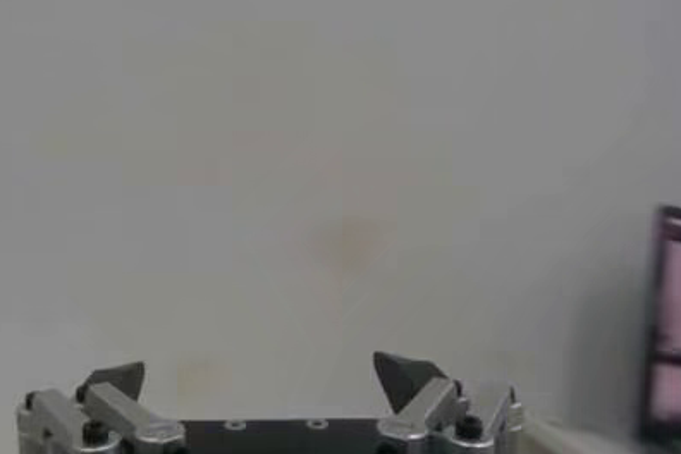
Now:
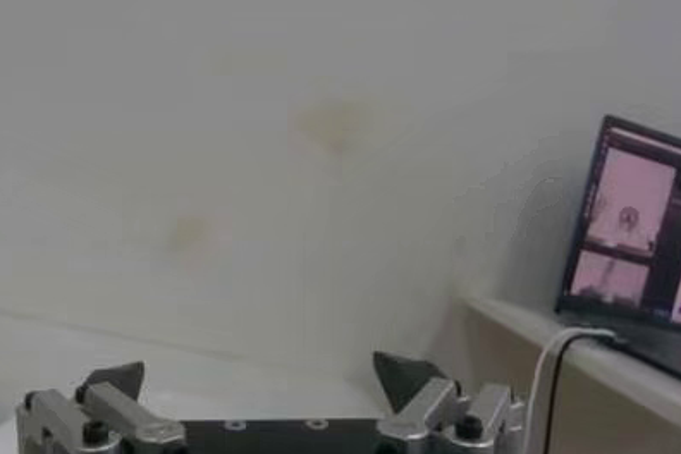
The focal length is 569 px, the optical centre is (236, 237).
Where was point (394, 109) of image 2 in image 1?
[414, 220]
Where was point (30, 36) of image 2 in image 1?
[25, 188]
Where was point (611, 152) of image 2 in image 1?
[674, 247]
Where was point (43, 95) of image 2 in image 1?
[41, 244]
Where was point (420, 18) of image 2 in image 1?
[430, 122]
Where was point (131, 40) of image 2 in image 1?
[125, 180]
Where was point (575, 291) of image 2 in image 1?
[659, 414]
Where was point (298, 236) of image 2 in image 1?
[322, 368]
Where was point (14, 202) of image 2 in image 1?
[16, 356]
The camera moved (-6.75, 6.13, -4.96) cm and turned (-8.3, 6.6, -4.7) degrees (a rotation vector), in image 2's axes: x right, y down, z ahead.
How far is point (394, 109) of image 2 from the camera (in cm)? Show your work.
Match in image 1: (414, 220)
Lens distortion: small
Corrected for the turn = (414, 220) rotated by (8.3, -6.6, 4.7) degrees = (350, 150)
Disparity in x = 350 − 394 = -44 px
Pixels from centre = 350 − 236 = 114 px
Depth = (focal length × move right − pixels from centre × move ahead) / disparity = (569 × (-6.75) − 114 × (-4.96)) / (-44) = (-3840.75 − (-565.44)) / (-44) = -3275.31 / (-44) = 74.4 cm
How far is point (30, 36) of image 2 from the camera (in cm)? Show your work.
Match in image 1: (25, 188)
Lens distortion: small
Corrected for the turn = (25, 188) rotated by (8.3, -6.6, 4.7) degrees = (-51, 77)
Disparity in x = -51 − 30 = -81 px
Pixels from centre = -51 − 236 = -287 px
Depth = (focal length × move right − pixels from centre × move ahead) / disparity = (569 × (-6.75) − (-287) × (-4.96)) / (-81) = (-3840.75 − 1423.52) / (-81) = -5264.27 / (-81) = 65.0 cm
